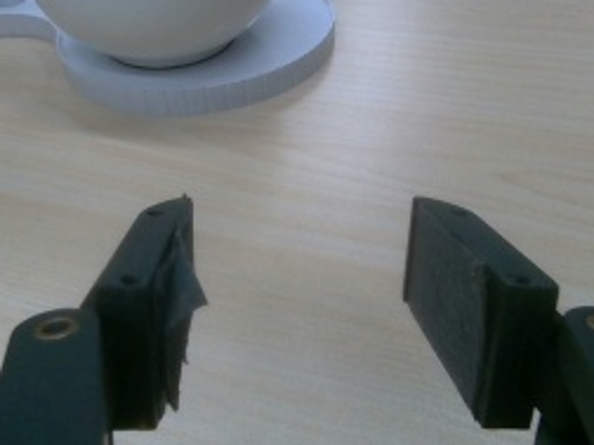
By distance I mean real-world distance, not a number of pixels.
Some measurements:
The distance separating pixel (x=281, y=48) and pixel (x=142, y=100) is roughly 8.1 cm.
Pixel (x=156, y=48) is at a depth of 24.7 cm.
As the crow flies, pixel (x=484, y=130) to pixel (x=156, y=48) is 16.2 cm.
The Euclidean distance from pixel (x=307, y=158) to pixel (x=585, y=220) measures 11.1 cm.
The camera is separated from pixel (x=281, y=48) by 27.7 cm.
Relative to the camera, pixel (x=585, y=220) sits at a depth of 20.4 cm.
